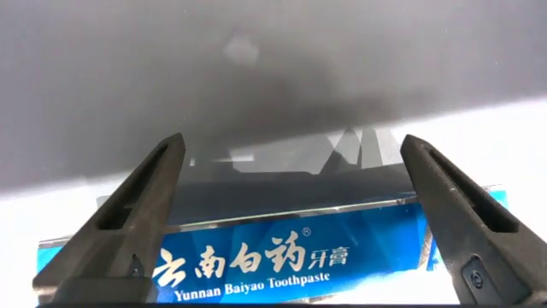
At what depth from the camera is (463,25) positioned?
0.160 metres

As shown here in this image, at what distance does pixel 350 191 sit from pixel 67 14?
0.179 metres

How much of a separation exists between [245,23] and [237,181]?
87 mm

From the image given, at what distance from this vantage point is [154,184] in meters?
0.092

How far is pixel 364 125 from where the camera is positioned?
0.149 m

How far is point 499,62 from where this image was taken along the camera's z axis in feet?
0.516

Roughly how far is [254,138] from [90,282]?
0.323 feet

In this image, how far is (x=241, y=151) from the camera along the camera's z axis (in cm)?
14.6

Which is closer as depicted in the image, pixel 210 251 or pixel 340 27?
pixel 210 251

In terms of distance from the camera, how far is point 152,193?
0.298ft

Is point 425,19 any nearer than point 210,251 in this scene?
No

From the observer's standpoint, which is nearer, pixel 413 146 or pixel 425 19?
pixel 413 146

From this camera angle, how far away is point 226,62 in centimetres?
15.0

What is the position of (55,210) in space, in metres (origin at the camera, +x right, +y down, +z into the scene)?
(-0.107, 0.025, 0.137)

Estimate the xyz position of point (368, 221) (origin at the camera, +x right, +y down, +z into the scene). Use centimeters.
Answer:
(4.1, 2.7, 12.0)

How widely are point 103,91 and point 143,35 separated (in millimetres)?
37

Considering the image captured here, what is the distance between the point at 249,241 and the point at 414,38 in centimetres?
14.2

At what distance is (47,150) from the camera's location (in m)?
0.140

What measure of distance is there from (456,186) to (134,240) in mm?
103

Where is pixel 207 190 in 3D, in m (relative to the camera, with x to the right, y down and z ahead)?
(-0.034, 0.017, 0.146)

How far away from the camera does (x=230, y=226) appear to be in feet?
0.388
